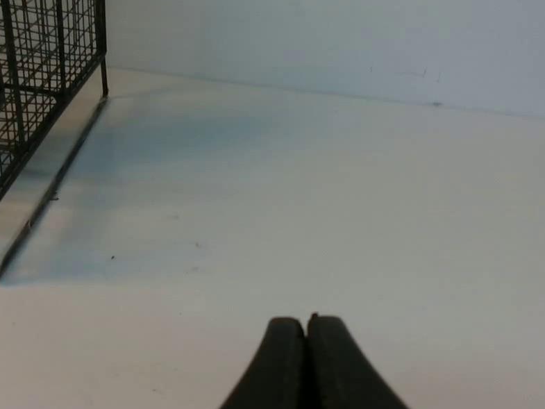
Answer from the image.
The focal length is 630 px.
[INFO] lens-to-pixel column 298, row 207 distance: 41.8cm
[INFO] camera distance difference pixel column 207, row 59 vs pixel column 77, row 51: 7.9cm
[INFO] depth at pixel column 145, row 189: 41.9cm
[INFO] nearest to cam (pixel column 199, row 273|pixel column 527, row 127): Pixel column 199, row 273
[INFO] pixel column 271, row 63 z distance from camera: 56.5cm
[INFO] pixel column 199, row 273 to pixel column 271, row 63 straight line: 27.3cm
